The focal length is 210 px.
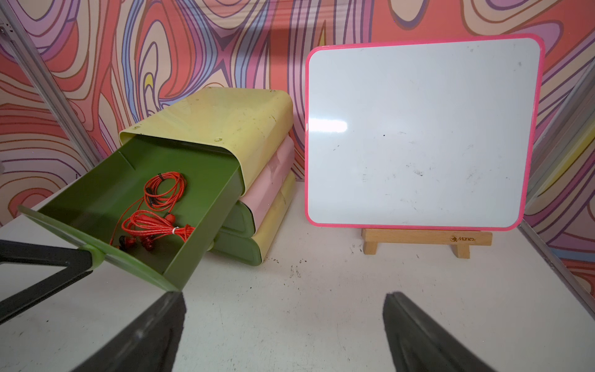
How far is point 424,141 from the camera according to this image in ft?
1.115

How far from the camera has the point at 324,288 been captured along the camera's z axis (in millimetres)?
340

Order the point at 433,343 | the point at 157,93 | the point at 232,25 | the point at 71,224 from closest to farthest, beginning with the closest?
the point at 433,343 < the point at 71,224 < the point at 232,25 < the point at 157,93

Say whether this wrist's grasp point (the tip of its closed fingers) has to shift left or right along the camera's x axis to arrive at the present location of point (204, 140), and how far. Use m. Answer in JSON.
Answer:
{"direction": "left", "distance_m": 0.097}

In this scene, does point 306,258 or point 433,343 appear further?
point 306,258

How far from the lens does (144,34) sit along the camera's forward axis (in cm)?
47.6

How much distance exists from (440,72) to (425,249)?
0.283 m

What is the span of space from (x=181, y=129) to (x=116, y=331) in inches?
11.57

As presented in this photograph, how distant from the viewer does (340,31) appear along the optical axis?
0.403m

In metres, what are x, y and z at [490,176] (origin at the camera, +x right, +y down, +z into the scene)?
(0.329, -0.014, 0.335)

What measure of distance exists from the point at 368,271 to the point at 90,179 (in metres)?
0.433

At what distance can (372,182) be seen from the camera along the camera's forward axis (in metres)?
0.355

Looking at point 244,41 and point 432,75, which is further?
point 244,41

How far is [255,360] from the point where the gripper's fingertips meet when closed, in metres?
0.244

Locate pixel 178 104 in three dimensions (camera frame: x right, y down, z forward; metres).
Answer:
(-0.182, -0.128, 0.351)

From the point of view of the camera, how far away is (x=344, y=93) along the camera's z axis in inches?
13.41

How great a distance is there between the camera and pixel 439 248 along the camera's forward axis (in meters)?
0.385

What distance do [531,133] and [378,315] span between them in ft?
1.151

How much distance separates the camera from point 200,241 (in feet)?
0.668

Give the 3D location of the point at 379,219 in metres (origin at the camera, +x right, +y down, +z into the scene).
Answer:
(0.160, 0.056, 0.362)

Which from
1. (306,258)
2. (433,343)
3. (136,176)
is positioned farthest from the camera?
(306,258)

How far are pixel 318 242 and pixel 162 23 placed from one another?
552mm

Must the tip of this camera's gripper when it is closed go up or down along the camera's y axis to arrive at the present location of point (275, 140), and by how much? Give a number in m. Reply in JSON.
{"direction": "up", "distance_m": 0.115}

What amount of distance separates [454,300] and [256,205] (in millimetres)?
328

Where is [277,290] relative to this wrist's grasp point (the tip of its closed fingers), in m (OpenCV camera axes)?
(-0.017, 0.109, 0.247)

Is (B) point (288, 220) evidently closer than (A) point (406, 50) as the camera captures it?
No

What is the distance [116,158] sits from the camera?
0.980ft
